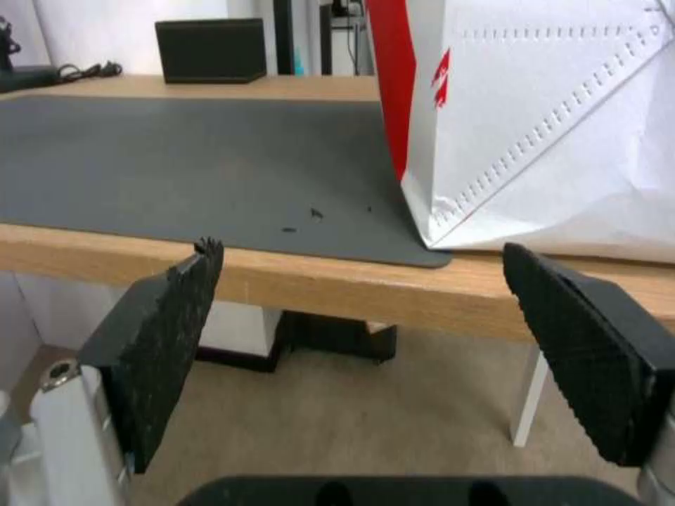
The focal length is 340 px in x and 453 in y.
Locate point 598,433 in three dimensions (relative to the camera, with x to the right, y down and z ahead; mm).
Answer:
(63, 34, 82)

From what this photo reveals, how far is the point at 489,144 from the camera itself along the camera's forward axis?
0.193 metres

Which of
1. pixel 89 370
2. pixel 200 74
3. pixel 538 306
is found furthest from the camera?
pixel 200 74

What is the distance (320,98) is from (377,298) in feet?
1.518

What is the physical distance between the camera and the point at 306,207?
278 mm

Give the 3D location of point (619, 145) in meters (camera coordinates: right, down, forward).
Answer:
(0.148, -0.041, 0.178)

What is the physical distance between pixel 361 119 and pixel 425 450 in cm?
77.1

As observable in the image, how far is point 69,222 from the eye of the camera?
0.913 ft

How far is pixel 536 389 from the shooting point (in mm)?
954

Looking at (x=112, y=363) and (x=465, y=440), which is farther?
(x=465, y=440)

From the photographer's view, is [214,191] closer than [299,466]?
Yes

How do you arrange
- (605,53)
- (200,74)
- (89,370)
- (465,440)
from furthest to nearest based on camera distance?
(465,440), (200,74), (605,53), (89,370)

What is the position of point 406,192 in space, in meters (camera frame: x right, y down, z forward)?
(0.045, -0.029, 0.228)

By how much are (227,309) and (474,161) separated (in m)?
1.113

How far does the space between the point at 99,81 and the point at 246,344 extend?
0.731 meters

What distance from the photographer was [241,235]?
248mm

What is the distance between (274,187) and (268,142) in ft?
0.392

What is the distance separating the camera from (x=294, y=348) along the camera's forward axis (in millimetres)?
1248

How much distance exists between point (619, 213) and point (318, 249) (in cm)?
17.4

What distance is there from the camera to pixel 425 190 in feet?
0.698

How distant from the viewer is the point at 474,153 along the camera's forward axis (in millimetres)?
196

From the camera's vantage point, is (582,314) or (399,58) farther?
(399,58)

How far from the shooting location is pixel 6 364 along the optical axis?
3.794 feet
